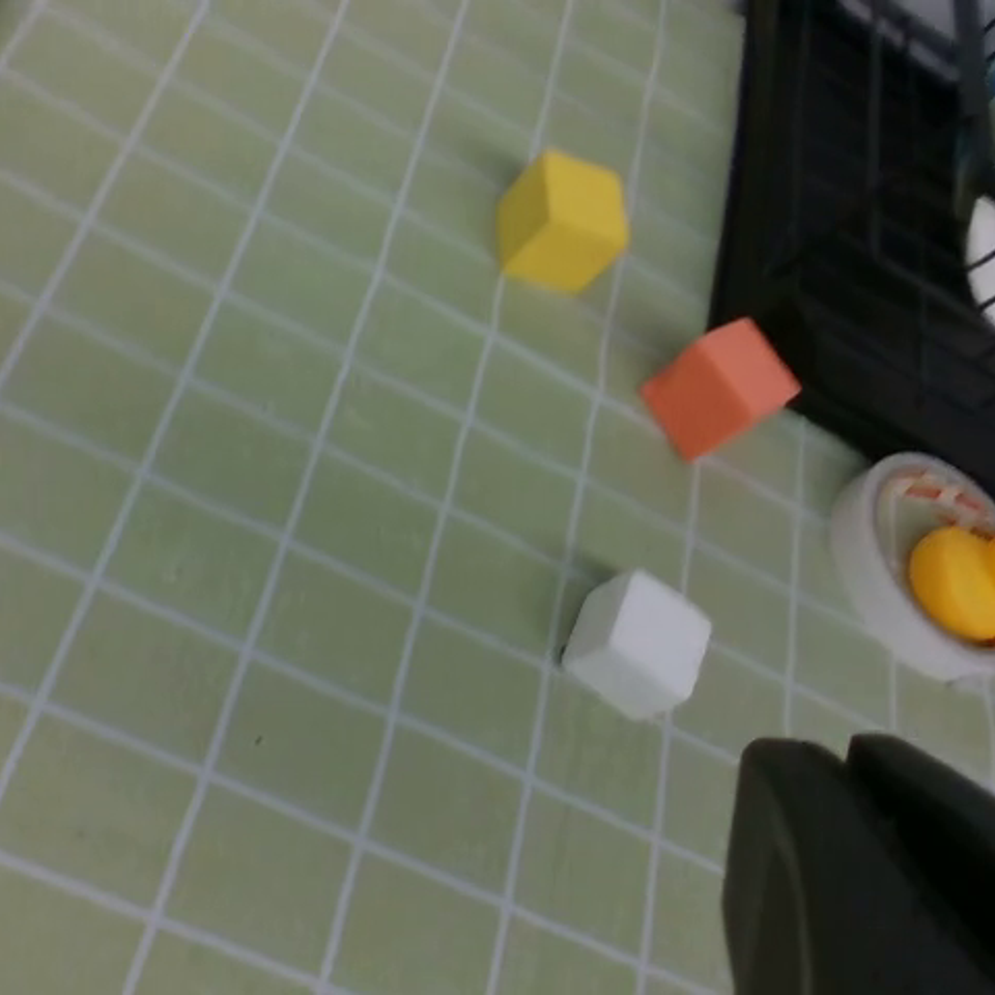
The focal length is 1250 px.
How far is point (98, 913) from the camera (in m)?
0.318
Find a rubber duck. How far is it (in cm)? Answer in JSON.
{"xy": [960, 571], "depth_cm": 49.2}
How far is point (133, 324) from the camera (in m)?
0.413
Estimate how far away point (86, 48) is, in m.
0.467
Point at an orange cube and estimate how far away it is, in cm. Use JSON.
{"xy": [730, 382], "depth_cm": 47.3}
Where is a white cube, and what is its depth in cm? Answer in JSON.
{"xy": [637, 643], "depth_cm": 40.0}
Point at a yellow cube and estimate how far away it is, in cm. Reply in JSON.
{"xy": [558, 216], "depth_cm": 47.8}
